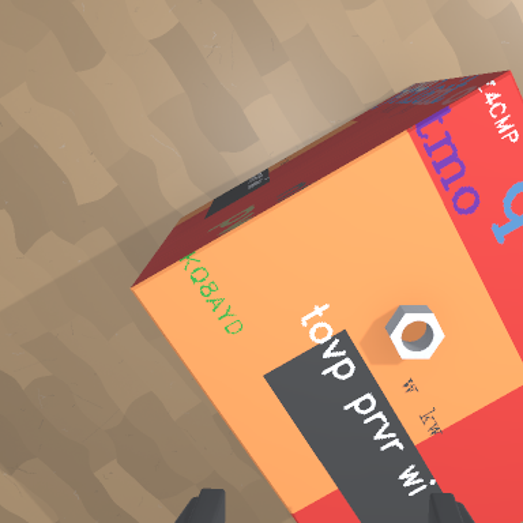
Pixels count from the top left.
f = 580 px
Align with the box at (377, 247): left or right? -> right
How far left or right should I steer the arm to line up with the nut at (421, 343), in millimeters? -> 25 right
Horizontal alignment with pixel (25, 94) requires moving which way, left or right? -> left
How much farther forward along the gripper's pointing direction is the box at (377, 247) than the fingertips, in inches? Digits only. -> 1.1
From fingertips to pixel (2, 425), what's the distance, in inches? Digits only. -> 7.3
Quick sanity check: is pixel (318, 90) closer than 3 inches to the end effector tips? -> No.
